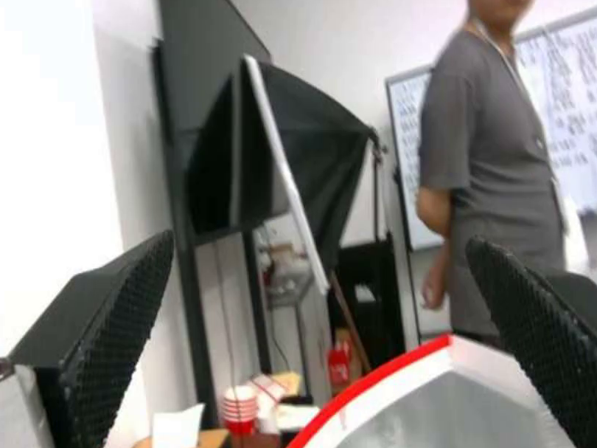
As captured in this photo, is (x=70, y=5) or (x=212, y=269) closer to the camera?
(x=70, y=5)

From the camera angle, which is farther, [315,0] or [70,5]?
[315,0]

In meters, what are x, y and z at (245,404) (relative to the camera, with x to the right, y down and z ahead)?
(-0.172, 0.436, 1.132)

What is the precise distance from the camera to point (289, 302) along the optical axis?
1.80 metres

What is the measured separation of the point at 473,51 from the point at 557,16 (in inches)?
73.31

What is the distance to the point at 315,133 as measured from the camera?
1.27 m

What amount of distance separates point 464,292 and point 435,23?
6.061ft

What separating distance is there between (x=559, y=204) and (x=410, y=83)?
150.7cm

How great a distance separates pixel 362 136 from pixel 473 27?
17.82 inches

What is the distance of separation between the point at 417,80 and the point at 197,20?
1749 millimetres

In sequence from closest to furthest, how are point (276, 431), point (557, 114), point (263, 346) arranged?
point (276, 431) < point (263, 346) < point (557, 114)

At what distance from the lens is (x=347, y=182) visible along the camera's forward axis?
1.27 metres

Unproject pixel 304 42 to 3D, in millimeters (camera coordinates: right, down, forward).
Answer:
(33, -991, 2610)

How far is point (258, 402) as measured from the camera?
1166 mm

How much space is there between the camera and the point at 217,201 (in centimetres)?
85.2

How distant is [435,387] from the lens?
319 mm

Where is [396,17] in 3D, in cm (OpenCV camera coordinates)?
(65.7, -104.1, 241.7)

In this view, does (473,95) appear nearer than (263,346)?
Yes

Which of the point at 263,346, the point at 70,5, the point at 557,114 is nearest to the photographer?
the point at 70,5

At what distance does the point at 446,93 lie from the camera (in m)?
0.84

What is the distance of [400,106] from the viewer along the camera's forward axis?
2.31 meters

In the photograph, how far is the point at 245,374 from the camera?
4.351ft

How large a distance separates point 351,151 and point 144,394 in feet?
2.86
